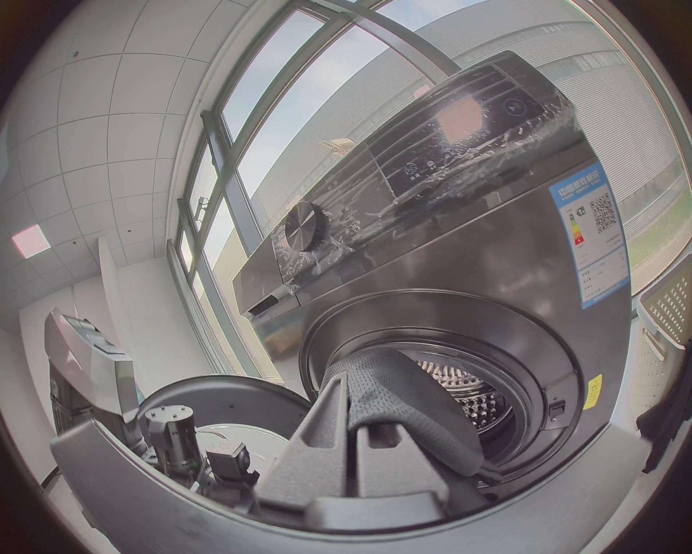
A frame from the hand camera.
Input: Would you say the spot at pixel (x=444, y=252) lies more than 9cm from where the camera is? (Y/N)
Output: Y
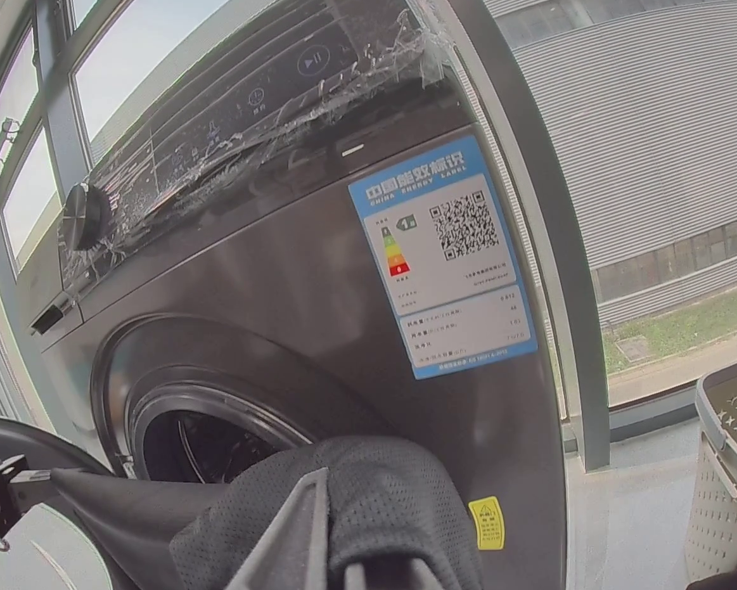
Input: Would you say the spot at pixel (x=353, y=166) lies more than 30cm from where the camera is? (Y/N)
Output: N
